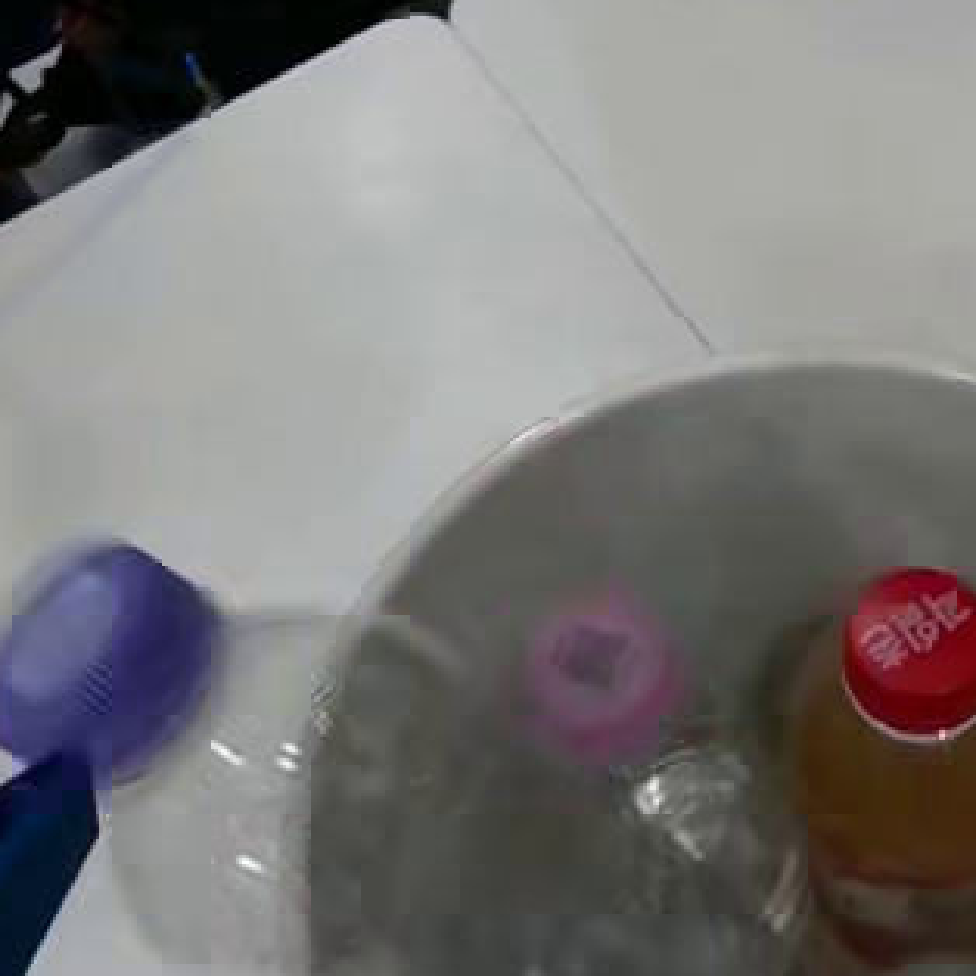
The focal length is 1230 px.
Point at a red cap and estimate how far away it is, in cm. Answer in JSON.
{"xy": [921, 651], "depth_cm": 25.4}
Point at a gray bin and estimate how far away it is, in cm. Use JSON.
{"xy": [747, 446], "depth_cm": 30.7}
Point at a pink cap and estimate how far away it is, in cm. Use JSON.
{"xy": [595, 669], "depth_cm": 26.7}
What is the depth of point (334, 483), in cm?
59.1
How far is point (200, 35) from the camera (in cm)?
131.8
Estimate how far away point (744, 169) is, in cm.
64.0
